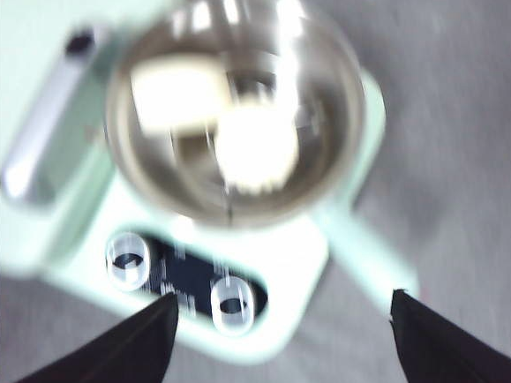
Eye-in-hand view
In the gripper's own frame, where vertically is the steamer at (349, 95) compared with the gripper's line of pointing in centimeters?
4.9 centimetres up
What is the forward (approach-axis) distance from the jaw tips to the steamer at (349, 95) in centimeters?
about 14.2 centimetres
How much lateral travel brings the tool tip in line with the steamer at (349, 95) in centimeters?
3.8 centimetres to the right
